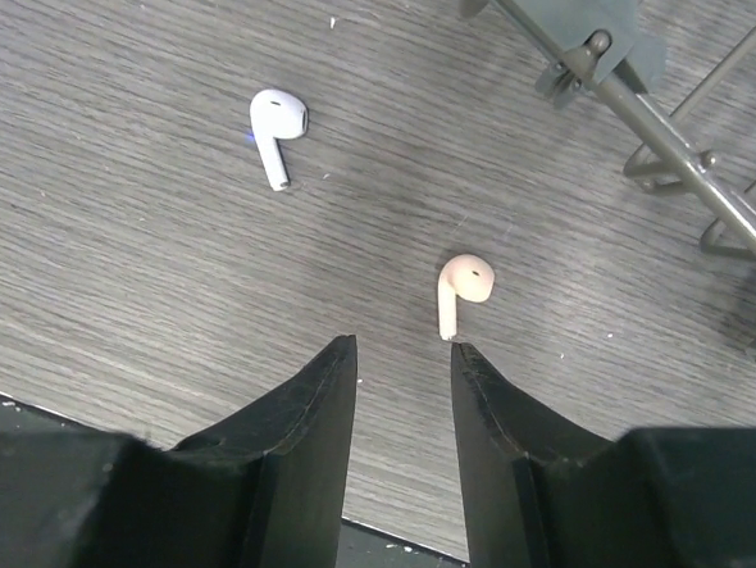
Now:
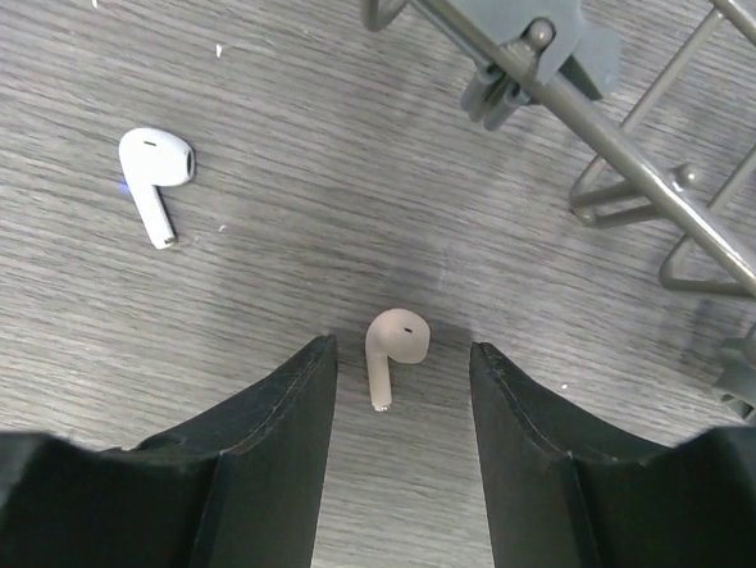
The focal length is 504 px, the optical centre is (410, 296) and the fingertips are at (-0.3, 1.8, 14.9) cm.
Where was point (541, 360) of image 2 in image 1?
[590, 310]
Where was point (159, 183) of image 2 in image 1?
[278, 136]
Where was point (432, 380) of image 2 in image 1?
[492, 318]
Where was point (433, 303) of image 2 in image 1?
[500, 252]
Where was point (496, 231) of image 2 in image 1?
[561, 192]
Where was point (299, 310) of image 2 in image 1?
[384, 250]
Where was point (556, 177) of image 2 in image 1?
[622, 146]
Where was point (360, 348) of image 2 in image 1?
[434, 285]
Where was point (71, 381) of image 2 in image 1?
[202, 293]
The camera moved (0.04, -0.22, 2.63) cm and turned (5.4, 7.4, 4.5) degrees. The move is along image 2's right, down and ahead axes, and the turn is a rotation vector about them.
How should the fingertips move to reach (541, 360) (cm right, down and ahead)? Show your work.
In image 1: (590, 310)
Lens distortion: small
Without the rotation = (590, 310) rotated by (-5.4, -7.4, -4.5) degrees = (523, 345)
Parallax in x = 523 - 541 = -18 px
Pixels from centre = 523 - 410 = 113 px
Depth = (focal length * move right - pixels from centre * move ahead) / parallax = (504 * 0.04 - 113 * 2.63) / (-18) = (20.16 - 297.19) / (-18) = -277.03 / (-18) = 15.4 cm
Right of the camera = (x - centre x) * depth / focal length = (541 - 410) * 15.4 / 504 = 4.0 cm
Down from the camera = (y - centre y) * depth / focal length = (360 - 296) * 15.4 / 504 = 2.0 cm
Offset = (right, down, depth) - fingertips = (4.0, 2.0, 15.4) - (-0.3, 1.8, 14.9) = (4.3, 0.2, 0.5) cm
Between the fingers? maybe
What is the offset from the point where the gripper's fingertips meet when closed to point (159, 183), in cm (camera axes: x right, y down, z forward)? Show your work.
In image 1: (278, 136)
Lens distortion: small
Without the rotation = (278, 136) rotated by (-5.4, -7.4, -4.5) degrees = (199, 195)
Parallax in x = 199 - 159 = 40 px
Pixels from centre = 199 - 410 = -211 px
Depth = (focal length * move right - pixels from centre * move ahead) / parallax = (504 * 0.04 - (-211) * 2.63) / 40 = (20.16 - (-554.93)) / 40 = 575.09 / 40 = 14.4 cm
Right of the camera = (x - centre x) * depth / focal length = (159 - 410) * 14.4 / 504 = -7.2 cm
Down from the camera = (y - centre y) * depth / focal length = (183 - 296) * 14.4 / 504 = -3.2 cm
Offset = (right, down, depth) - fingertips = (-7.2, -3.2, 14.4) - (-0.3, 1.8, 14.9) = (-6.9, -5.0, -0.5) cm
Between the fingers? no
